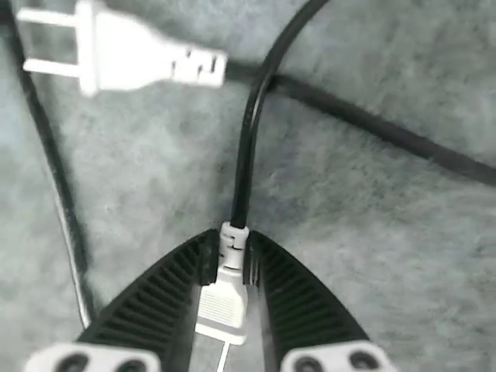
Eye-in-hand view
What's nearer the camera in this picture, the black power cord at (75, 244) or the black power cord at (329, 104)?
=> black power cord at (329, 104)
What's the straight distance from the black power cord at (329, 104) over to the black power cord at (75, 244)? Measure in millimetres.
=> 101
